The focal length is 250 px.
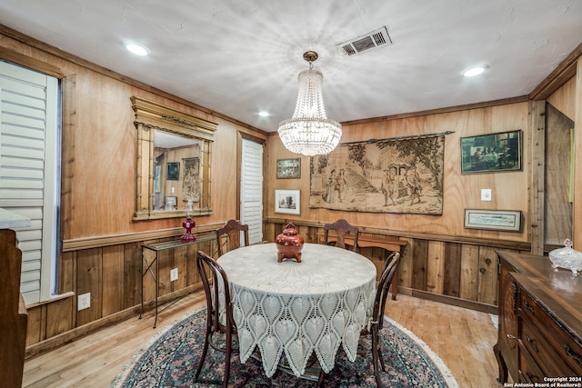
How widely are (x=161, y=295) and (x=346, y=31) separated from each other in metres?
3.17

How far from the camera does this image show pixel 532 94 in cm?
260

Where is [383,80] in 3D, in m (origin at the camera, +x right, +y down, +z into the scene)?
(0.90, -1.10, 2.40)

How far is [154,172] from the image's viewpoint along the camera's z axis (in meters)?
2.73

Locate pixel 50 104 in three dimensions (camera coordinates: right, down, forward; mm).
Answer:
(-1938, -718, 1996)

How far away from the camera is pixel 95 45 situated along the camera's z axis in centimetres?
194

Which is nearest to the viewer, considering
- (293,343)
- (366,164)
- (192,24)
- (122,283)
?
(293,343)

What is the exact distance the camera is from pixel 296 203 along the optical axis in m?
4.20

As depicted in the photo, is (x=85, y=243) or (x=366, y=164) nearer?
(x=85, y=243)

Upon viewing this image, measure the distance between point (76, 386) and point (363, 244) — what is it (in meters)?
2.98

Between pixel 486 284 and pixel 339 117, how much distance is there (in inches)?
109

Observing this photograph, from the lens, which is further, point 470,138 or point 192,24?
point 470,138

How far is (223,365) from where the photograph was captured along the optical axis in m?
1.89

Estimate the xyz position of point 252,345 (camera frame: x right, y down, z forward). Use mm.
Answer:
(-228, 896, 1462)

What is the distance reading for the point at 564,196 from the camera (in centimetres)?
255

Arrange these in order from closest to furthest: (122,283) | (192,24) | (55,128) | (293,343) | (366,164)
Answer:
1. (293,343)
2. (192,24)
3. (55,128)
4. (122,283)
5. (366,164)

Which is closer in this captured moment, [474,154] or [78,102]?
[78,102]

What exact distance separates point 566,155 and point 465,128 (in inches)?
37.0

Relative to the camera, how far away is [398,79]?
237 centimetres

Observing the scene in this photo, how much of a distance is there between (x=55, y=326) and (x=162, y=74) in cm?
240

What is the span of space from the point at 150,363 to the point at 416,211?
10.6 ft

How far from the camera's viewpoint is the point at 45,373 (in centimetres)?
178

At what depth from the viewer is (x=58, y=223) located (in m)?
2.08
